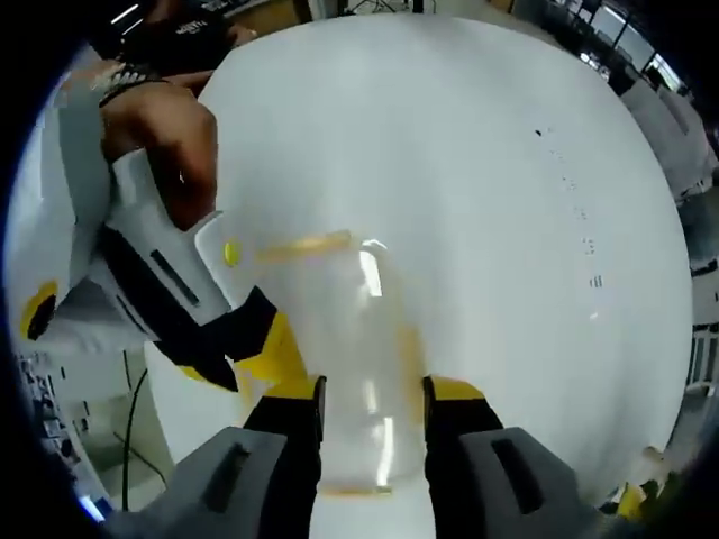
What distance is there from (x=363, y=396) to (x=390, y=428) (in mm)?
40

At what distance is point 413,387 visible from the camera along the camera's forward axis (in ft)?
0.61

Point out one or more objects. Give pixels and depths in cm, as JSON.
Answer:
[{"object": "container", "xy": [337, 337], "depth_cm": 19.7}, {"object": "yellow latch", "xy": [301, 244], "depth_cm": 21.3}]

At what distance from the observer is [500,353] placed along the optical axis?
0.18 metres

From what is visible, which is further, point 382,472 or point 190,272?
point 382,472

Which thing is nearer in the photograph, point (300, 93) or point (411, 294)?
point (411, 294)

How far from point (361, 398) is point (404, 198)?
0.608ft

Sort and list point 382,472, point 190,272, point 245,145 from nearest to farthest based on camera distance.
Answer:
1. point 190,272
2. point 382,472
3. point 245,145

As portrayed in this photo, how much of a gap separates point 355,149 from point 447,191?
105 millimetres

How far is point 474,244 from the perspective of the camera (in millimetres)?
202

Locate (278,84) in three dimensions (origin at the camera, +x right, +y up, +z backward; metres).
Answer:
(-0.145, 0.299, -0.266)

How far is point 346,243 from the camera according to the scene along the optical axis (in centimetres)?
21.0

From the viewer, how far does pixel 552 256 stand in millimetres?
194

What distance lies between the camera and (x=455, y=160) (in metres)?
0.22

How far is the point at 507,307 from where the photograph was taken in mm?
190

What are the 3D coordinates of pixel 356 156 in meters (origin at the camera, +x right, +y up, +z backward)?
(-0.014, 0.121, -0.226)

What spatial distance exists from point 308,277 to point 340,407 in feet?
0.39

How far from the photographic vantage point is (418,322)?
0.637 feet
